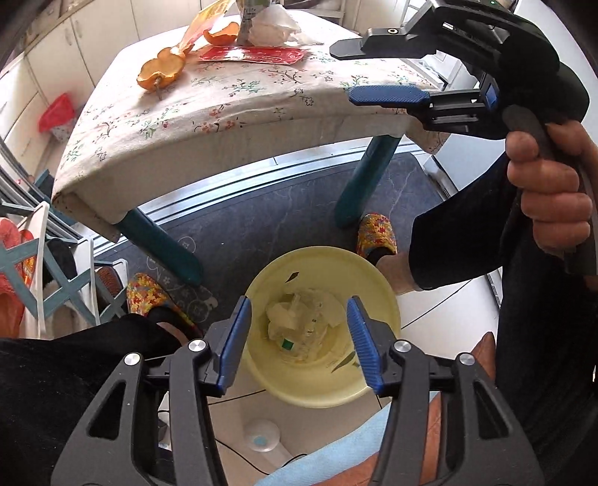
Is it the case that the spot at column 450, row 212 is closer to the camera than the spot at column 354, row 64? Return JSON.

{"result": false}

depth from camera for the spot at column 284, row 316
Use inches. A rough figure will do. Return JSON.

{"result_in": 19}

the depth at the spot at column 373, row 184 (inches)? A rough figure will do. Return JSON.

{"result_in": 18}

